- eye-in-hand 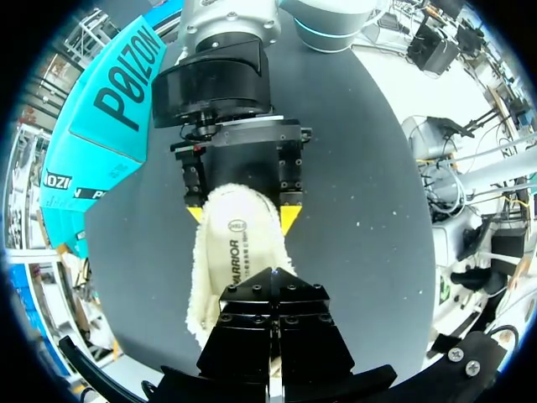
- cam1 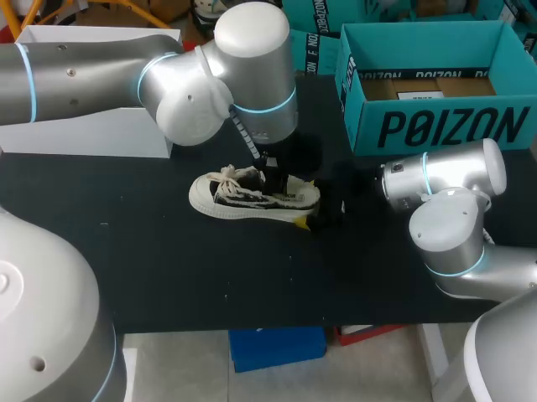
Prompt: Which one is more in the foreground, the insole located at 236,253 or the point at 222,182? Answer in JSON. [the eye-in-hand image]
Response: {"result": "insole located at 236,253"}

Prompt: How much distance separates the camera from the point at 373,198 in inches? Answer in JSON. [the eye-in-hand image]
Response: {"result_in": 7.1}

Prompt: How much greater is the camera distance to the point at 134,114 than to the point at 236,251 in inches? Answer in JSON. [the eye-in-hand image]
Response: {"result_in": 1.4}

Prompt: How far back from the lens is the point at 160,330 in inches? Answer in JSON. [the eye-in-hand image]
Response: {"result_in": 7.8}

